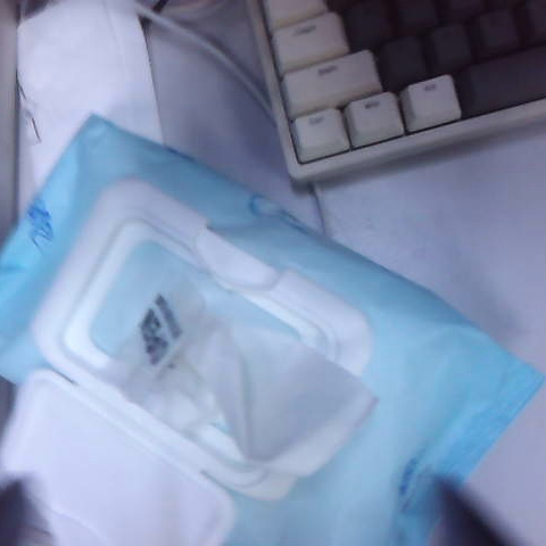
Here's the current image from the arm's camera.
If the sky blue wet wipes packet near 448,389 were removed, would the number of items to the right of the gripper, from the camera's view, go down? Answer in JSON.
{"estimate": "yes"}
With 12 o'clock as straight ahead, which is closer to the direction of the sky blue wet wipes packet near 448,389 for a viewer in front of the camera looking back at it: 3 o'clock or 9 o'clock? Answer in JSON.
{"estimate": "9 o'clock"}
